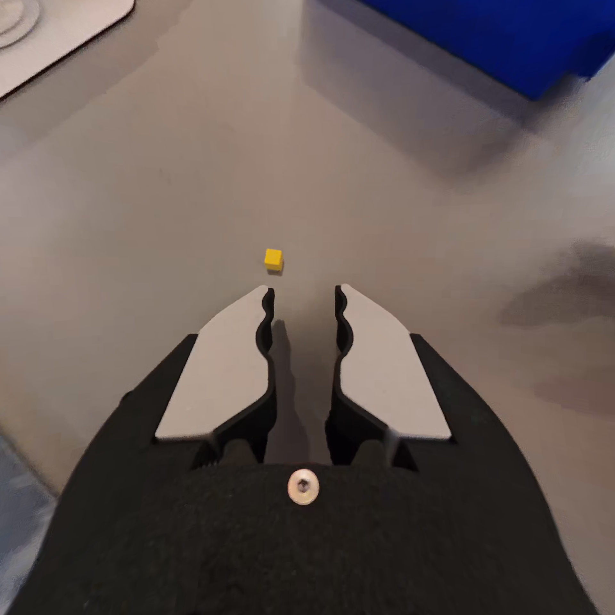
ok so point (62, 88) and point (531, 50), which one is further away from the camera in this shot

Point (62, 88)

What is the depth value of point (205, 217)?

Approximately 19.1 cm

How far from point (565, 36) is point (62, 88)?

Approximately 39.1 cm

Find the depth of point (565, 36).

Approximately 17.1 cm

